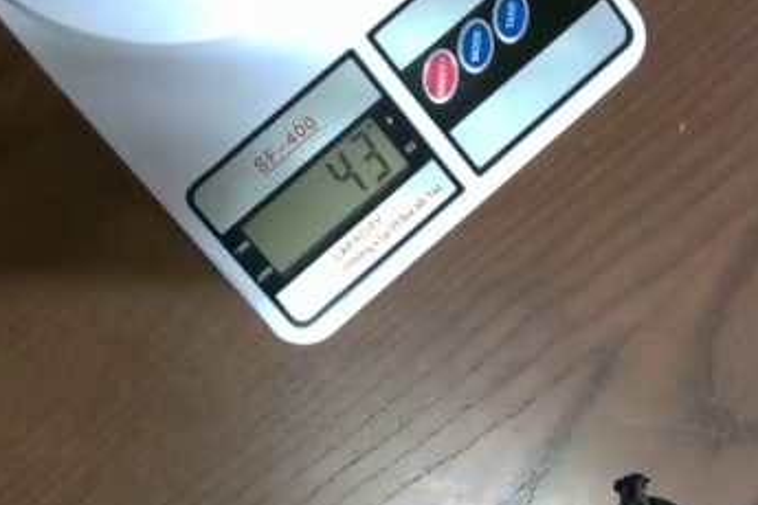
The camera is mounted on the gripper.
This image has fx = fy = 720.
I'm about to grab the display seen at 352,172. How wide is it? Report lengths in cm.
1.9 cm
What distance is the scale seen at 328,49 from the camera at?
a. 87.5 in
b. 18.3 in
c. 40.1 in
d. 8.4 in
d.
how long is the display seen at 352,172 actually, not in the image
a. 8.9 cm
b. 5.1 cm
b.
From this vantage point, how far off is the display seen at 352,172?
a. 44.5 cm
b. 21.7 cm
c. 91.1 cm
b.
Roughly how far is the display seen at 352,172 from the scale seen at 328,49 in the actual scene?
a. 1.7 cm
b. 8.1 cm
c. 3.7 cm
c.
